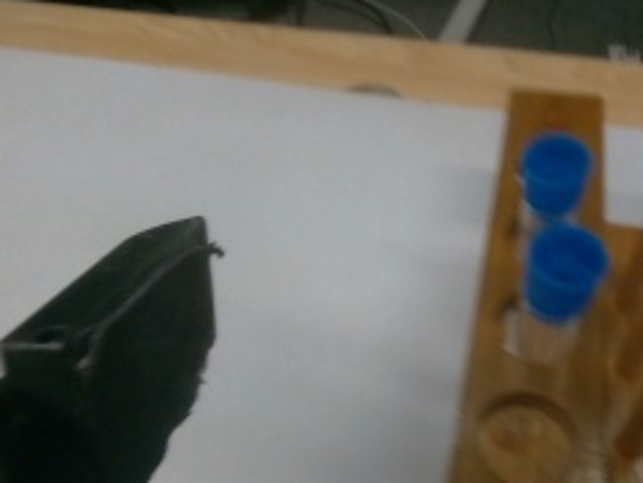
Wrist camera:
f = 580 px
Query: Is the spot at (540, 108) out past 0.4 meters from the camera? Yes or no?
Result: no
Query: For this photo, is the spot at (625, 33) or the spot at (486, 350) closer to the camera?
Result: the spot at (486, 350)
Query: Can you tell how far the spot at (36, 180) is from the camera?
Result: 0.363 meters
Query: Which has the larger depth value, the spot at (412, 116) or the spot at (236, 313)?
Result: the spot at (412, 116)
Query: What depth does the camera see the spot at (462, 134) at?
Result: 0.327 meters
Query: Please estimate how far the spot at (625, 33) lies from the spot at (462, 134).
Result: 1.372 meters
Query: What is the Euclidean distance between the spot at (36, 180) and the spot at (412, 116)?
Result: 0.226 meters
